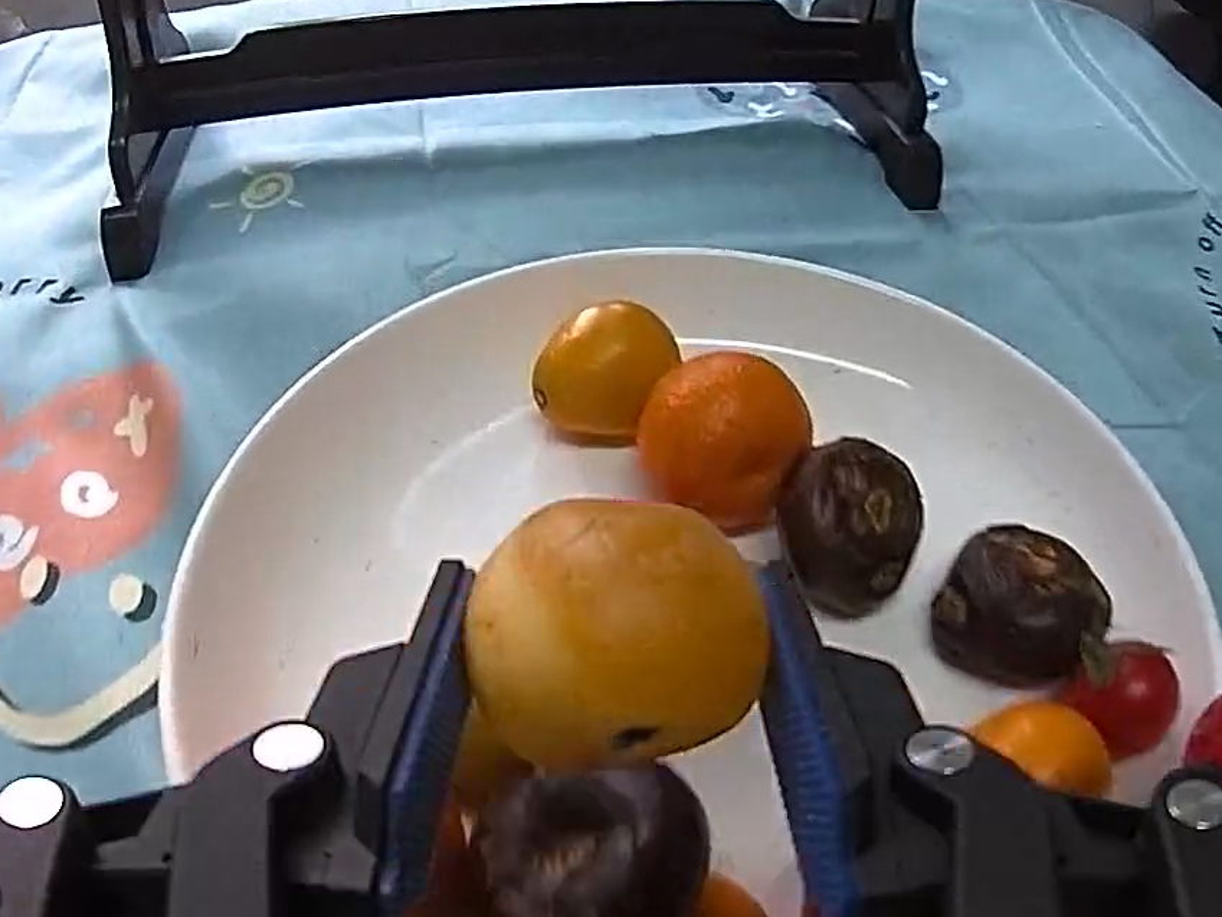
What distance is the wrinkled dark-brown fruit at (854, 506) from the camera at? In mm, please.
204 millimetres
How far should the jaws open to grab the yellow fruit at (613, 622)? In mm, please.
37 millimetres
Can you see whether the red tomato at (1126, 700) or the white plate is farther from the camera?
the white plate
